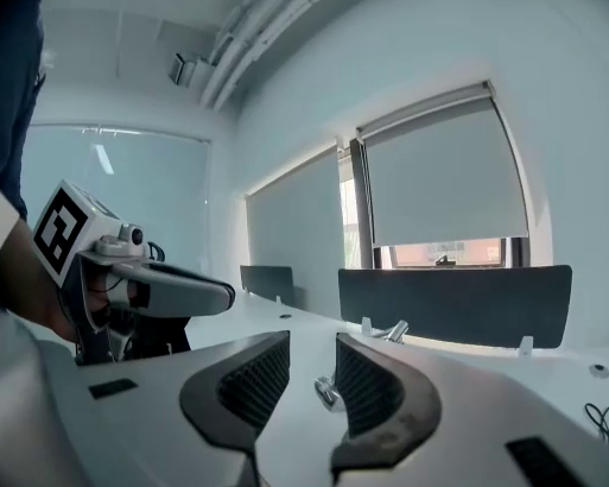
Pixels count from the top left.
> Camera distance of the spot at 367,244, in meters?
around 0.955 m
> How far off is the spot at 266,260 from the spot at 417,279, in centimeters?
around 130.2 cm
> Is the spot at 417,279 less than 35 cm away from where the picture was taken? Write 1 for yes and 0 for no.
0
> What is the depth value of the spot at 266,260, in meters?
around 1.601 m
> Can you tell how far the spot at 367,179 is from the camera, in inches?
around 36.5 in
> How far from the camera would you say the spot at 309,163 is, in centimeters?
around 118.4 cm
